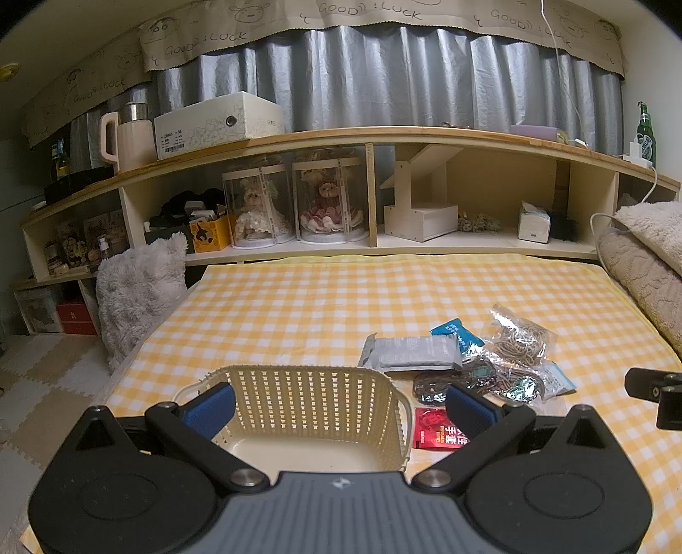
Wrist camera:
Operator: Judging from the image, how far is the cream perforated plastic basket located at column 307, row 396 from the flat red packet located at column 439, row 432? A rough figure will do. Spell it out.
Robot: sixteen centimetres
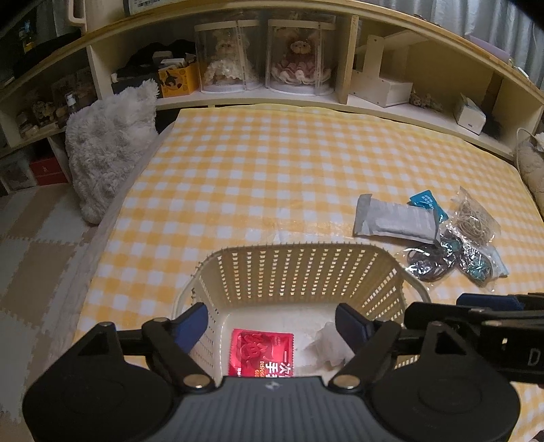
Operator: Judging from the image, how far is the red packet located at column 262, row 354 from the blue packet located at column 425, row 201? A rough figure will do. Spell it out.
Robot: thirty-seven centimetres
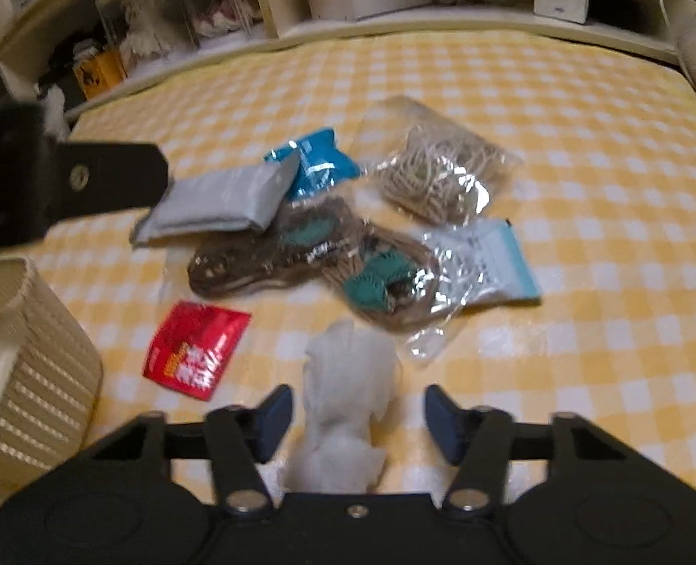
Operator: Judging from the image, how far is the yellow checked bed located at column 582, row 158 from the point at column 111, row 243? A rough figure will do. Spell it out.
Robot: forty-three centimetres
